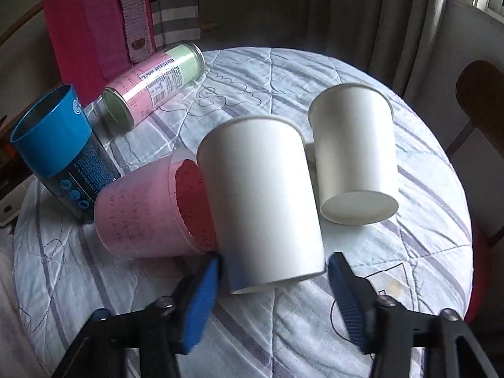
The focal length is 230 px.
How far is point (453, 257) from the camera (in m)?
0.144
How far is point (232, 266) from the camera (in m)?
0.106
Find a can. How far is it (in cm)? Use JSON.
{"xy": [138, 92], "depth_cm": 20.4}
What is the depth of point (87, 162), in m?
0.133
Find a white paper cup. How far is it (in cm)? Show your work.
Position in the image: (251, 160)
Edge pixels: (211, 211), (312, 191)
Apparent size = √((312 − 211)² + (211 − 191)²) = 103 px
Physical size ≈ 5.3 cm
Distance = focal length × physical size / apparent size = 230 × 5.3 / 103 = 11.8 cm
